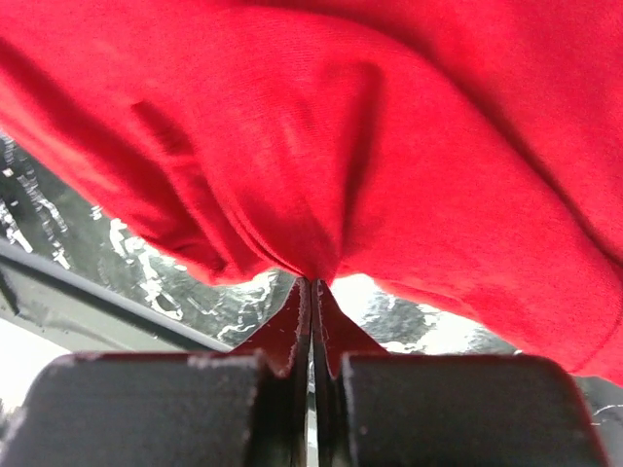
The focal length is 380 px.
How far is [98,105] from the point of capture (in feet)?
0.53

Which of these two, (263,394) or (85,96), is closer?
(263,394)

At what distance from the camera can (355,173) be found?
133 millimetres

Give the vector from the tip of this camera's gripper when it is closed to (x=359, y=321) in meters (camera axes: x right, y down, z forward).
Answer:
(0.026, 0.027, 0.060)

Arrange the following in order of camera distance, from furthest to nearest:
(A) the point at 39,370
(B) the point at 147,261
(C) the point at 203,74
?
(A) the point at 39,370
(B) the point at 147,261
(C) the point at 203,74

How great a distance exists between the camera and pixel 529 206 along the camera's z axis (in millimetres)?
121

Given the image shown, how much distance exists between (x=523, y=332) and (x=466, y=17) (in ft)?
0.38

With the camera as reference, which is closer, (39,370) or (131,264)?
(131,264)

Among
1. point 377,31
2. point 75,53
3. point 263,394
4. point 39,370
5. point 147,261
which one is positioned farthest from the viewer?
point 39,370

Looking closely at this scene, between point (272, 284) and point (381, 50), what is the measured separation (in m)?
0.14

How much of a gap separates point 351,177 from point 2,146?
0.21m

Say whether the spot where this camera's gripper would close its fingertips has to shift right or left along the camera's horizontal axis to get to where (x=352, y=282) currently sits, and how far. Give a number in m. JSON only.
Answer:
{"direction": "right", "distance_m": 0.021}

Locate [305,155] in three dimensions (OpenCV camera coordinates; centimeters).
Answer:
(-0.3, -2.8, 13.0)

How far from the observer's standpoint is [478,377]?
3.3 centimetres

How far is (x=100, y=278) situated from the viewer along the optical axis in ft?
0.92

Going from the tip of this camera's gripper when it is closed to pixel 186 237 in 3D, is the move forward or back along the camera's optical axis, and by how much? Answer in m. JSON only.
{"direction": "forward", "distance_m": 0.026}

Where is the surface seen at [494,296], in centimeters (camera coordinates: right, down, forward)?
(6.9, 2.3, 14.7)

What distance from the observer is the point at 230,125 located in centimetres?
13.4

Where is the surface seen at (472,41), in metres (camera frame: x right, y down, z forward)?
(0.042, -0.053, 0.102)

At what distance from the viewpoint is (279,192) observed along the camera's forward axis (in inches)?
5.48

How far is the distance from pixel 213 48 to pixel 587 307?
0.510 ft

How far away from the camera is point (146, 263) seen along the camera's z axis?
24.5 cm

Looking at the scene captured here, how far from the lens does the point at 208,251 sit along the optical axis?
0.567 ft

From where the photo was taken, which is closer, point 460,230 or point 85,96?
point 460,230

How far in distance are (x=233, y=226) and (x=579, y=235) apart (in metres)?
0.12

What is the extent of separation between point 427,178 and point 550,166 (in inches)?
1.43

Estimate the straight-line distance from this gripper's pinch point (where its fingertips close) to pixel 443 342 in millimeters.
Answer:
90
